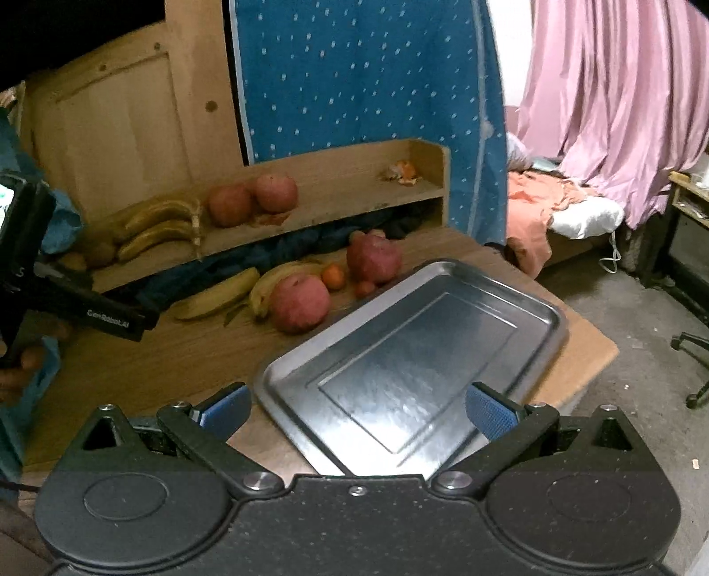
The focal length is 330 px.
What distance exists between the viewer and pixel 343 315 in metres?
0.359

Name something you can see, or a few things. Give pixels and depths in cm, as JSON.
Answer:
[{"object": "metal tray", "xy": [399, 368], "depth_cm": 31.2}, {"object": "red apple", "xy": [300, 301], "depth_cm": 33.7}, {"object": "darker red fruit", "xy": [375, 257], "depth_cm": 38.8}, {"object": "bed", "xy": [567, 213], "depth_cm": 129.1}, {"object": "shelf", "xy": [337, 208], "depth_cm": 46.8}]

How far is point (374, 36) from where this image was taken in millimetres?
402

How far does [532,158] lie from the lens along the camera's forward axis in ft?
6.357

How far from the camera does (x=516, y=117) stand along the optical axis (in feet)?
7.082

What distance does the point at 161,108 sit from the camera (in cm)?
36.6

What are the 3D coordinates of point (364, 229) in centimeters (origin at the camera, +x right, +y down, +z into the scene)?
(1.0, -11.8, 50.6)

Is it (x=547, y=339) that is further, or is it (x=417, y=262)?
(x=417, y=262)

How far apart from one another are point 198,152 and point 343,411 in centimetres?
42.9

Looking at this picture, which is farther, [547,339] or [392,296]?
[392,296]

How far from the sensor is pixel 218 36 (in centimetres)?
33.2

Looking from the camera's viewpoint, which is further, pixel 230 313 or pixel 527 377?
pixel 230 313

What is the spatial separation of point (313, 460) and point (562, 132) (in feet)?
8.379

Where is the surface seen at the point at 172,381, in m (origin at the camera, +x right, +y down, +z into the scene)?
(-0.201, 0.082, 0.313)

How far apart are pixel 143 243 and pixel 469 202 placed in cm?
59.7

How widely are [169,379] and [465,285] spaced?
14.49 inches

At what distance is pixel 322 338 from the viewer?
339 mm

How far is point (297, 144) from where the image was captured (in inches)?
19.11
